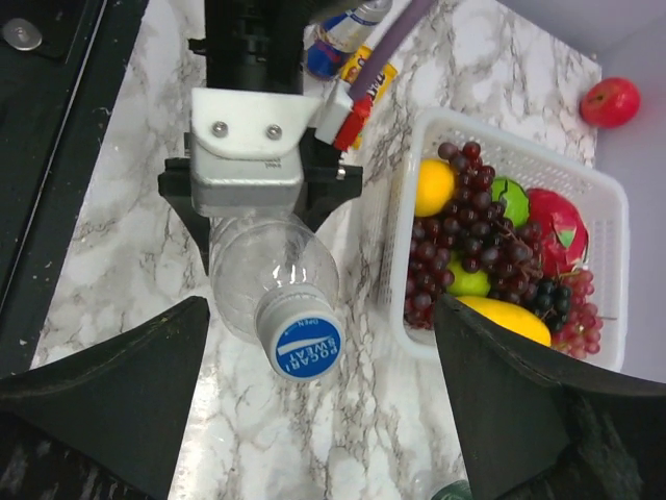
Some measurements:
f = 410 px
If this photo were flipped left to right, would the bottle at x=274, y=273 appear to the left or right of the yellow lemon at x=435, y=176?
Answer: Right
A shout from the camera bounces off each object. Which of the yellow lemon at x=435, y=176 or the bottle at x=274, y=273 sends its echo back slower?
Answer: The yellow lemon
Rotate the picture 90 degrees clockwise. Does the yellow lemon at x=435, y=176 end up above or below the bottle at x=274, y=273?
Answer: Below
